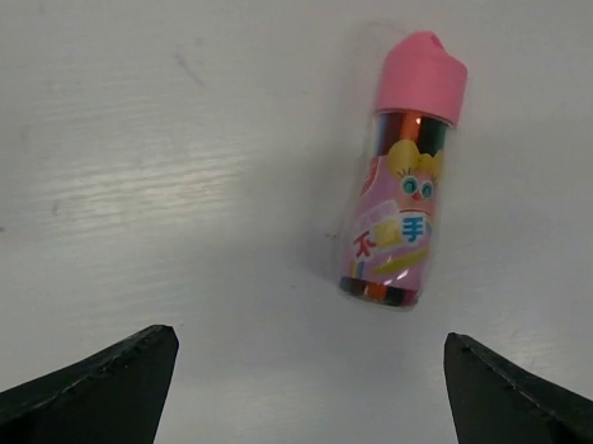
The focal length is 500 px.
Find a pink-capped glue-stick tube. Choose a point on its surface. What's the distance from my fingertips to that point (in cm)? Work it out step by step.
Where the fingertips would meet: pixel (305, 340), depth ≈ 14.9 cm
Pink-capped glue-stick tube: pixel (420, 93), depth ≈ 23.0 cm
Ahead = object depth - fingertip depth = 23.0 - 14.9 = 8.1 cm
Right of the fingertips ≈ 5.0 cm
Down from the fingertips ≈ -10.5 cm
Total distance = √(ahead² + right² + down²) = √(8.1² + 5.0² + (-10.5)²) = 14.2 cm
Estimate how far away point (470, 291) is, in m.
0.292
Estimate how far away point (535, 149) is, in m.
0.282
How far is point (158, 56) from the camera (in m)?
0.247
